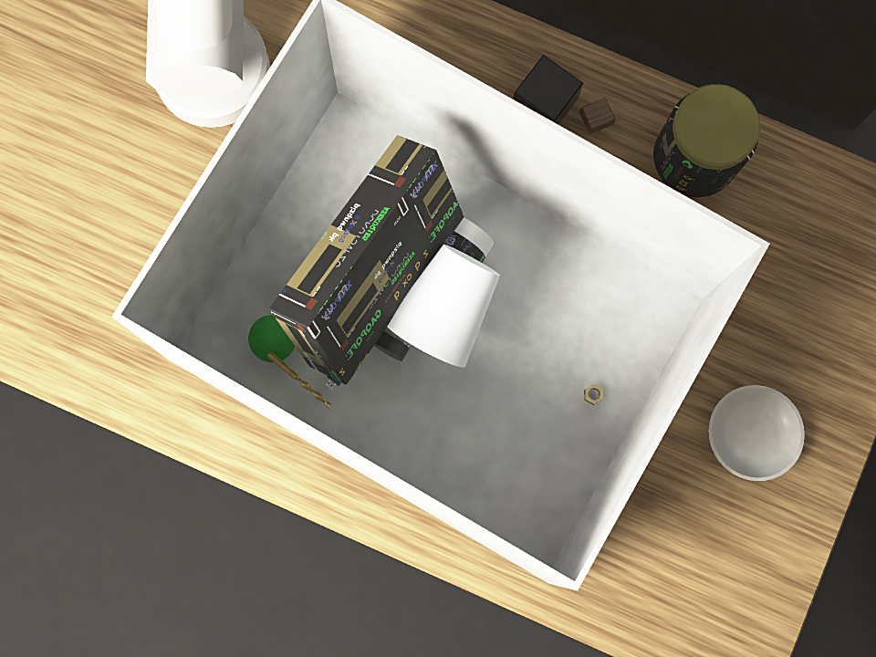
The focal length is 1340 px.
(1) How far is it from the cup located at (x=446, y=306) over to the bowl located at (x=756, y=432)? Answer in a sentence.
Solution: The actual distance between the cup located at (x=446, y=306) and the bowl located at (x=756, y=432) is close to 325 millimetres.
(2) how far between pixel (x=240, y=102) and the jar located at (x=706, y=140)
Answer in a sentence.
Solution: Taking depth into account, pixel (x=240, y=102) and the jar located at (x=706, y=140) are 421 millimetres apart.
(3) Is the cup located at (x=446, y=306) less than 2000 millimetres from the camera? Write 1 for yes and 0 for no.
Solution: 1
(4) the box located at (x=369, y=259) or pixel (x=451, y=147) nearer to camera
Answer in a sentence.
Solution: Between the box located at (x=369, y=259) and pixel (x=451, y=147), the lens is nearest to the box located at (x=369, y=259).
(5) Checking: how far is the bowl located at (x=756, y=432) from my camera right now? Answer in a sentence.
Solution: The bowl located at (x=756, y=432) sits 1210 millimetres from the camera.
(6) Say how far pixel (x=516, y=166) is from the box located at (x=369, y=259). Answer in a sentence.
Solution: The vector from pixel (x=516, y=166) to the box located at (x=369, y=259) has a length of 189 millimetres.
(7) Does the jar located at (x=706, y=140) fall at a range of less than 2000 millimetres from the camera? Write 1 for yes and 0 for no.
Solution: 1
(8) Give me the range from the camera to pixel (x=516, y=166). Answer in a sentence.
Solution: From the viewpoint of this photo, pixel (x=516, y=166) is 1169 millimetres away.
